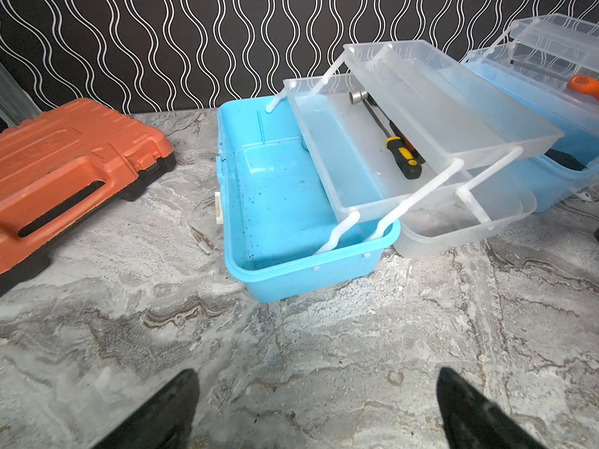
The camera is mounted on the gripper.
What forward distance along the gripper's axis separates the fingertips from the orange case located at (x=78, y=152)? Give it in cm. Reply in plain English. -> The axial distance from the jaws to the orange case located at (x=78, y=152) is 24.4 cm.
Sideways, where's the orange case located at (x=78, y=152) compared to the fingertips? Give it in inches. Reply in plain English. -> The sideways correction needed to align the end effector with the orange case located at (x=78, y=152) is 11.6 in to the left.
